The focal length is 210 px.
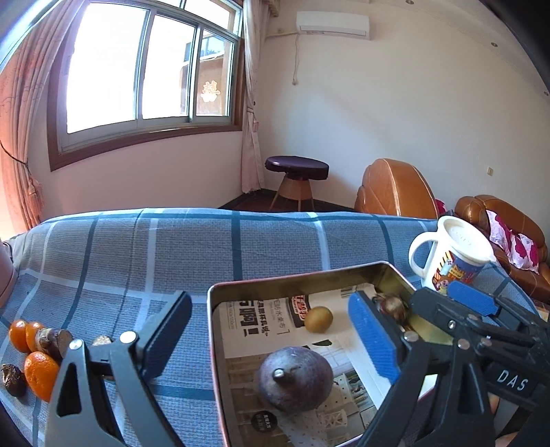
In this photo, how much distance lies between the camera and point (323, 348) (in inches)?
6.68

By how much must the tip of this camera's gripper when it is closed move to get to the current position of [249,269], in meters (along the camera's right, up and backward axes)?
(-0.022, -0.004, -0.107)

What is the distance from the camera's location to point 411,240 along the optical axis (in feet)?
0.91

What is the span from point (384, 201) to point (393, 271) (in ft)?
3.60

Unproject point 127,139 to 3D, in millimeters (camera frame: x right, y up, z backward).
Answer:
(-821, 557, -919)

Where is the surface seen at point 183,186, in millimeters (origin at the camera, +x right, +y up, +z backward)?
(-667, 385, -1521)

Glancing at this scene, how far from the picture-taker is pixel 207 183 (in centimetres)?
178.3

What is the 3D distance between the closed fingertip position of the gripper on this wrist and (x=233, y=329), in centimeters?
7.8

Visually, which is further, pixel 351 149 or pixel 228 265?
pixel 351 149

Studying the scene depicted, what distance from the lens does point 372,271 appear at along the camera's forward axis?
0.733ft

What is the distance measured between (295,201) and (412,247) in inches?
70.20

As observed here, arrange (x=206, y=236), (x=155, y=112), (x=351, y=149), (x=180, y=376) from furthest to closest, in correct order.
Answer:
1. (x=351, y=149)
2. (x=155, y=112)
3. (x=206, y=236)
4. (x=180, y=376)

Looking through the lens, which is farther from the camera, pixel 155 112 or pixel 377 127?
pixel 377 127

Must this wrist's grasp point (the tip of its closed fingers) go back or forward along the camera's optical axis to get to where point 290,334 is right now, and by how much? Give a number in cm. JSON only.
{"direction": "forward", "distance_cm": 5.2}

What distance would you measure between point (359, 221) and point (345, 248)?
0.163ft

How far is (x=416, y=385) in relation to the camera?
0.137 ft

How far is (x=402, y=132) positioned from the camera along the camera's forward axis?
5.616 feet

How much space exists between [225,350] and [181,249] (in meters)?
0.13

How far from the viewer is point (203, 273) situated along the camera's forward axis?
0.23 meters

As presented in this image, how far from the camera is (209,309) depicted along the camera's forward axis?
14.8 cm

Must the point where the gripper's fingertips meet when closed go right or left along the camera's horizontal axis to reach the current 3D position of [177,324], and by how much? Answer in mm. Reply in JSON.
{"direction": "left", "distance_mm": 45}

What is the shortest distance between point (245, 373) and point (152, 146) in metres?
1.40

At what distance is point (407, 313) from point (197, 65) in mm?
1901

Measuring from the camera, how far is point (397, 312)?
176 millimetres

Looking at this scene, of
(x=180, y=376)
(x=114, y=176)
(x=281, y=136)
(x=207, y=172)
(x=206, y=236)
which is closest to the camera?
(x=180, y=376)

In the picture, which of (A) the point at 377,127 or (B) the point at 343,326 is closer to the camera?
(B) the point at 343,326

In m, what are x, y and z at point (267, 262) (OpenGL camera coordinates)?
(-0.001, -0.031, -0.241)
